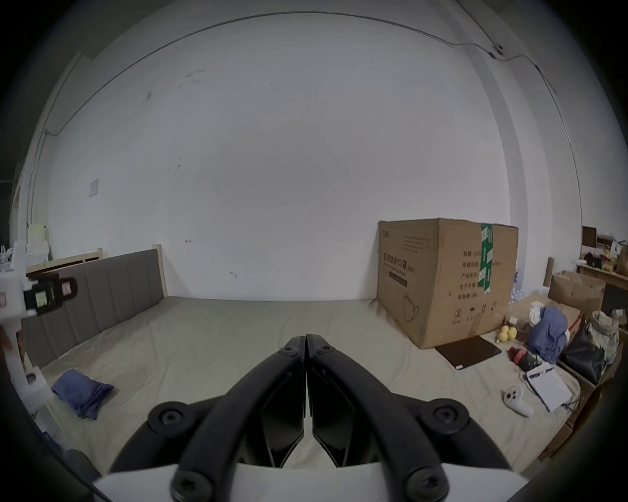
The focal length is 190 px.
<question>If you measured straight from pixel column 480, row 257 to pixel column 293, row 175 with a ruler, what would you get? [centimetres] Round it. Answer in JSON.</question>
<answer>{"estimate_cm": 104}</answer>
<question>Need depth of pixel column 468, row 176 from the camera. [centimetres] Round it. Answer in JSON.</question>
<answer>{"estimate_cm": 112}</answer>
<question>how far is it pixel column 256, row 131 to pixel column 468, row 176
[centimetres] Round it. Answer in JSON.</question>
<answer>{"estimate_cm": 158}</answer>
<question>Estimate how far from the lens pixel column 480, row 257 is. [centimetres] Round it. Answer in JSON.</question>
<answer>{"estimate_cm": 56}</answer>
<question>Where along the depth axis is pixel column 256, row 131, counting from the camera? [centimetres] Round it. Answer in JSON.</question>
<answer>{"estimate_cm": 105}</answer>
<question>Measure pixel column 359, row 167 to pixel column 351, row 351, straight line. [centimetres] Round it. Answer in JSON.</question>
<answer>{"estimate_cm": 100}</answer>
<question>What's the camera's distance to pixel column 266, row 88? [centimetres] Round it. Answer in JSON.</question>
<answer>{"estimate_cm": 101}</answer>
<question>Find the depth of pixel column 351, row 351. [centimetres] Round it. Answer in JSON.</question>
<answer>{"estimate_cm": 64}</answer>
